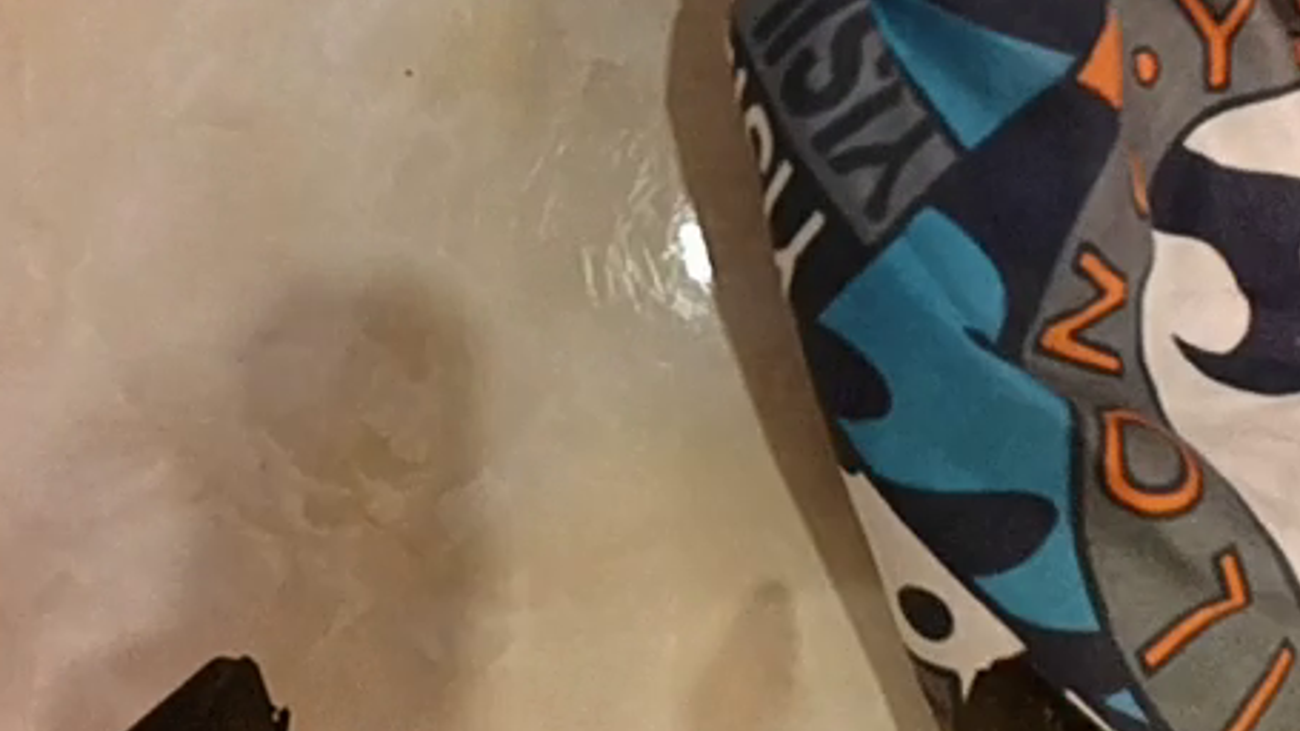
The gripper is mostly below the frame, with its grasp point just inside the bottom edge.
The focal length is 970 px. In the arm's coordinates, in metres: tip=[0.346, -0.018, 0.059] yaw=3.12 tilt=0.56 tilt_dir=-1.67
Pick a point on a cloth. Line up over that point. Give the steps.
Cloth: at (1138, 1)
Spot straight below the gripper: (597, 596)
Error right in the image: about 0.088 m
Error up in the image: about 0.095 m
Image right, in the arm's axes = (cos(yaw), sin(yaw)) = (cos(3.12), sin(3.12)) = (-1.000, 0.022)
Image up, in the arm's axes = (-sin(yaw), cos(yaw)) = (-0.022, -1.000)
Move = error right * image right + error up * image up = 0.088 * (-1.000, 0.022) + 0.095 * (-0.022, -1.000) = (-0.090, -0.093) m
Goal = tip + move = (0.346, -0.018) + (-0.090, -0.093) = (0.256, -0.111) m
Length of the move = sqrt((-0.090)^2 + (-0.093)^2) = 0.129 m
Already lined up (within 0.02 m)? 0.129 >= 0.02, so no
